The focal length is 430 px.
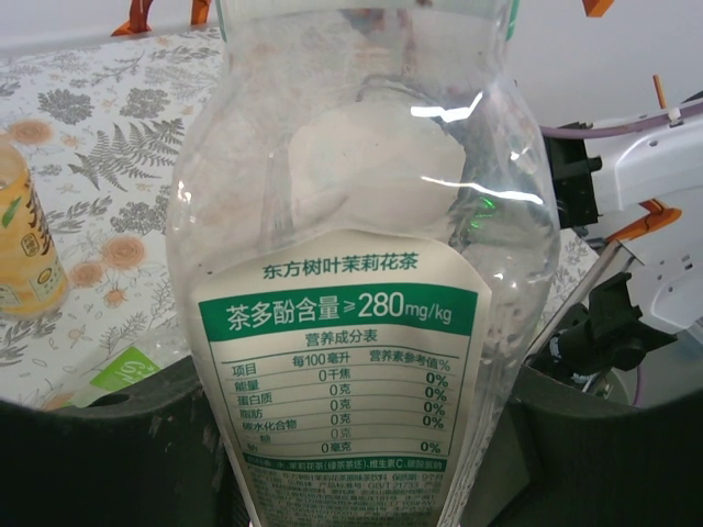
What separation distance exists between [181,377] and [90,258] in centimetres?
42.6

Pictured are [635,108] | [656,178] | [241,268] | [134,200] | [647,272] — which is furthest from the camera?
[635,108]

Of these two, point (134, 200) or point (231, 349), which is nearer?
point (231, 349)

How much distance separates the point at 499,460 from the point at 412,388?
21 mm

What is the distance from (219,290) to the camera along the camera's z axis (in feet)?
0.213

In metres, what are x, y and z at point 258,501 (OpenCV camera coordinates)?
(-0.018, 0.047, 0.085)

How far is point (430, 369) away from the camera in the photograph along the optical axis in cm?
7.1

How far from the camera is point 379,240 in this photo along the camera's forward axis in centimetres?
6.3

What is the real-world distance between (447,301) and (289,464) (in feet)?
0.140

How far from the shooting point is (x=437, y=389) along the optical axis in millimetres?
73

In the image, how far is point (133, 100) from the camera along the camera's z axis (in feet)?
1.868

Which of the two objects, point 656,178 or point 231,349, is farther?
point 656,178

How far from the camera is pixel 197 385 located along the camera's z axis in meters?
0.075

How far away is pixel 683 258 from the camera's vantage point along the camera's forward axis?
41.4 centimetres

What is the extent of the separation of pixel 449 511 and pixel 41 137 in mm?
588

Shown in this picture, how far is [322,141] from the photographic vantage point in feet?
0.225

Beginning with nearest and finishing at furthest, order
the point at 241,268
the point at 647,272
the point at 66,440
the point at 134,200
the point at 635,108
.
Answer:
1. the point at 66,440
2. the point at 241,268
3. the point at 647,272
4. the point at 134,200
5. the point at 635,108

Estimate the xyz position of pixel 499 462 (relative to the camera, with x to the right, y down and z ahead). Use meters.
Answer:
(0.027, 0.035, 0.075)

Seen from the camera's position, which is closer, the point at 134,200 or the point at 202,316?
the point at 202,316

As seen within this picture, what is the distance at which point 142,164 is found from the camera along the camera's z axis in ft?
1.710

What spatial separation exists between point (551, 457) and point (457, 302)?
2.5 centimetres

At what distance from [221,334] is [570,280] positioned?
708 millimetres

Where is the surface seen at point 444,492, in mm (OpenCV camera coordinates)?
(19, 45, 84)
